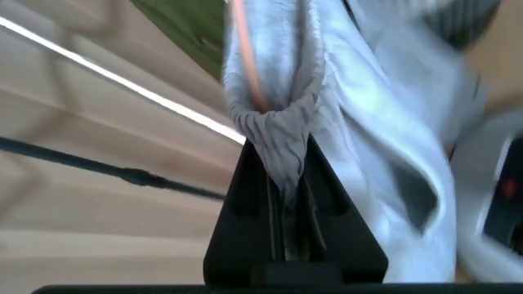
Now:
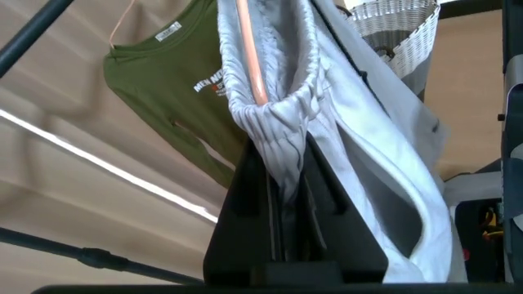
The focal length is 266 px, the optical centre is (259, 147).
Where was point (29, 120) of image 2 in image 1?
[52, 39]
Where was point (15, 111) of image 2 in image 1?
[35, 29]
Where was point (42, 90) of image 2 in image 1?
[56, 2]
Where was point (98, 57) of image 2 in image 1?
out of view
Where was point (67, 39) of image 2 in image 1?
out of view
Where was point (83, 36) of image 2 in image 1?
out of view
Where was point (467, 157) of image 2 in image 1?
out of view
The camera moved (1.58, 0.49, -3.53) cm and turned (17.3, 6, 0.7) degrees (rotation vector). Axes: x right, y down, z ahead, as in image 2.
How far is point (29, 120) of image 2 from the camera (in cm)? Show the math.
Match in image 1: (52, 39)
Lens distortion: small
With the camera's turn undone = (52, 39) rotated by (-17.3, -6, -0.7) degrees = (20, 122)
Shift in x = 20 - 29 = -9 px, too small to triangulate
Estimated depth ~ 48.7 cm
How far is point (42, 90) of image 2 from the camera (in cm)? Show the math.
Match in image 1: (56, 2)
Lens distortion: small
With the camera's turn undone = (56, 2) rotated by (-17.3, -6, -0.7) degrees = (33, 89)
Shift in x = 33 - 42 = -9 px, too small to triangulate
Estimated depth ~ 49.9 cm
